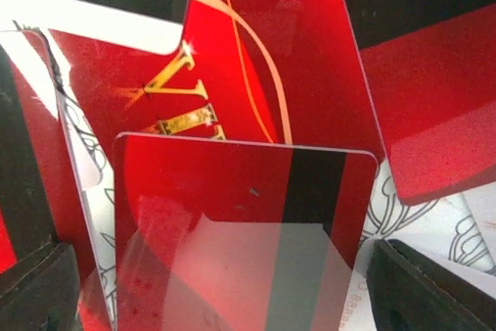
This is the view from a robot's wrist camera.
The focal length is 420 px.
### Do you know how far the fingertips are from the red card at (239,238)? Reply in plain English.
From the fingertips, the distance to the red card at (239,238) comes to 0.7 cm.

